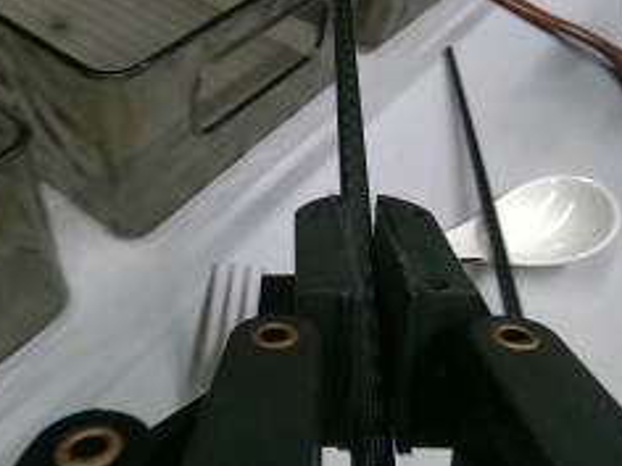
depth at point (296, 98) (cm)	26.5
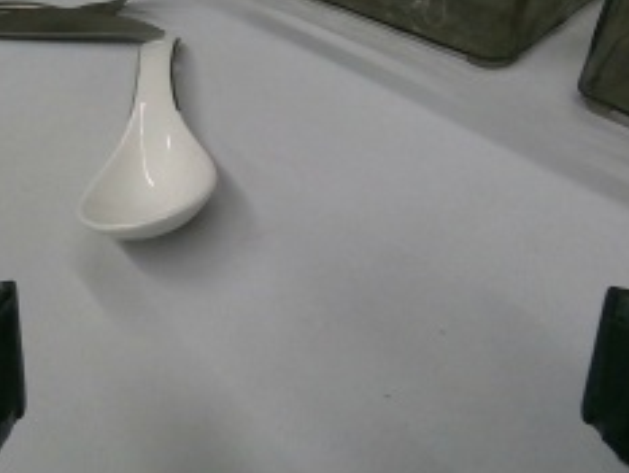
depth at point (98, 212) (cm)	16.9
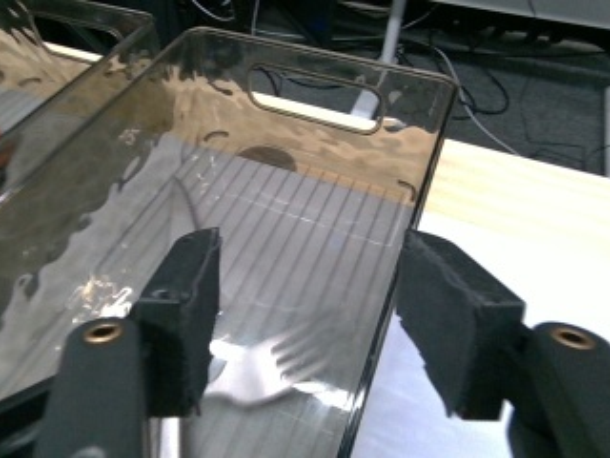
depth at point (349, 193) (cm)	26.1
